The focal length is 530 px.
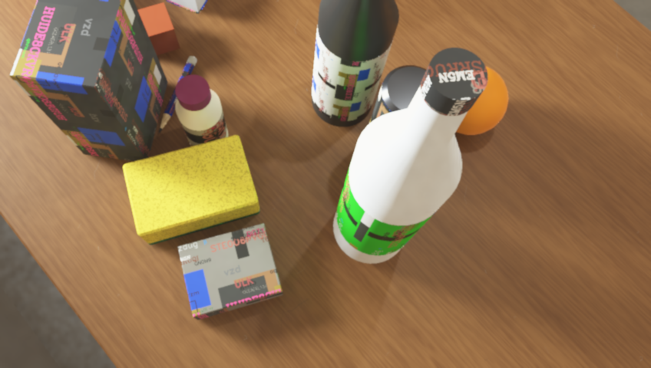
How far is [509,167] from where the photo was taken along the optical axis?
579mm

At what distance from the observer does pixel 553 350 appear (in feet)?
1.70

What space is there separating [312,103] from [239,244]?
0.601 feet

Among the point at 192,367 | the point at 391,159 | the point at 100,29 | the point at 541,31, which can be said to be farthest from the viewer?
the point at 541,31

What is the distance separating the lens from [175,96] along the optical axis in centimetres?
57.1

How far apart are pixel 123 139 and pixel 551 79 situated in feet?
1.56

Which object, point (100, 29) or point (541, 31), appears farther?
point (541, 31)

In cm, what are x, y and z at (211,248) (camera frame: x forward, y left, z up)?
(50.0, 10.7, -6.1)

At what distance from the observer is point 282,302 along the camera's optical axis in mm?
516

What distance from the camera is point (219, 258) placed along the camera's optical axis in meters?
0.50

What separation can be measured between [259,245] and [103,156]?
7.67 inches

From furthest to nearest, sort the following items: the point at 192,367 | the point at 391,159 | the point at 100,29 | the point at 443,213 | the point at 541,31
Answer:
1. the point at 541,31
2. the point at 443,213
3. the point at 192,367
4. the point at 100,29
5. the point at 391,159

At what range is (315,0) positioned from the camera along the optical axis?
0.64m

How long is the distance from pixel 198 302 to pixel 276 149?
17.9 cm

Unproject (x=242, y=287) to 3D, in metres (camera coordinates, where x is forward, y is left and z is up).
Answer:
(0.490, 0.077, -0.095)

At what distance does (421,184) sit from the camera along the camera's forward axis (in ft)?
1.11

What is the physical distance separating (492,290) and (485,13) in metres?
0.34

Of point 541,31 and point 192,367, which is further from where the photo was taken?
point 541,31

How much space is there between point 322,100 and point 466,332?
0.889 ft

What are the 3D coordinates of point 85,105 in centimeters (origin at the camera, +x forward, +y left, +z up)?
(43.7, 19.7, 6.5)

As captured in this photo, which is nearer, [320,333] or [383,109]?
[383,109]

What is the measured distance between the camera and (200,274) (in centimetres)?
49.1

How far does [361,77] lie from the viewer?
0.48 metres
